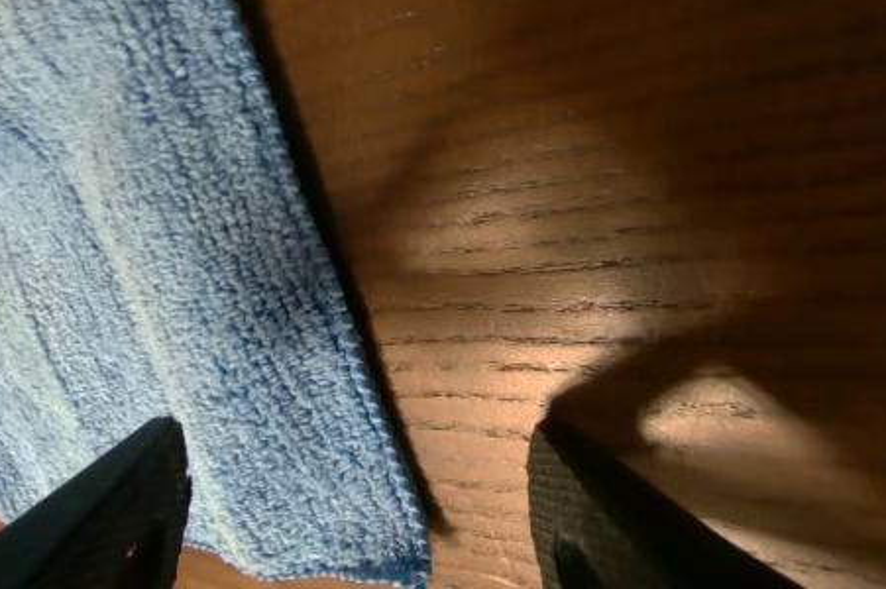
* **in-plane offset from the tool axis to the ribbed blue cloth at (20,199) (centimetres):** left: 7.0 and up: 2.3
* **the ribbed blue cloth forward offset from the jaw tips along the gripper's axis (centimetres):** 5.1
